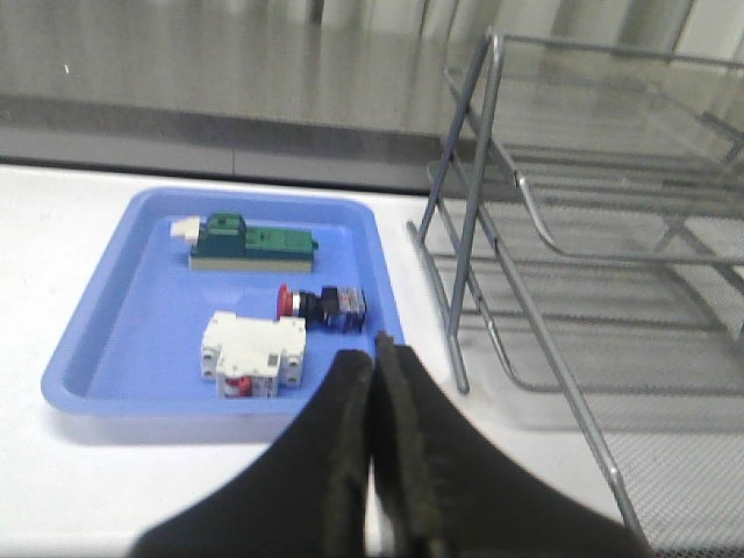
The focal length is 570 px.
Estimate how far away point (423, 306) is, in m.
0.573
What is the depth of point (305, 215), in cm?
66.0
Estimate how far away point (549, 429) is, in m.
0.463
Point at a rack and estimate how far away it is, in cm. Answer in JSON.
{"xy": [659, 377], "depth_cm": 50.1}
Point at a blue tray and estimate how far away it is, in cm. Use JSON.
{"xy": [124, 359], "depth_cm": 45.0}
